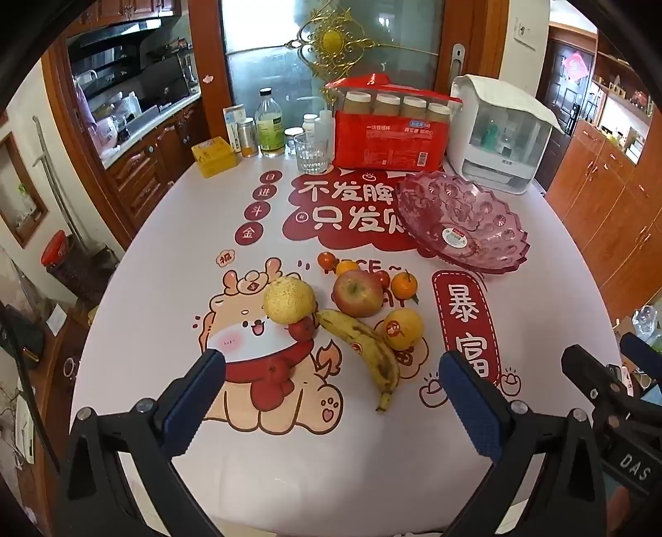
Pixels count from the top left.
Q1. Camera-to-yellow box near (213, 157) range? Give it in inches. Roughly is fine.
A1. 22 inches

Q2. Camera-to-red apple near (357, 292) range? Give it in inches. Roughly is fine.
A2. 12 inches

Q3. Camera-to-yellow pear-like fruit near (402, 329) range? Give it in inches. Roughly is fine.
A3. 11 inches

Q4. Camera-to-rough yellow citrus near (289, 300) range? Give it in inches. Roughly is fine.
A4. 11 inches

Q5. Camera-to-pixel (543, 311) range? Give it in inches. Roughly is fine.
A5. 14 inches

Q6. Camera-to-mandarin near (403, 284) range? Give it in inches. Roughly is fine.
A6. 14 inches

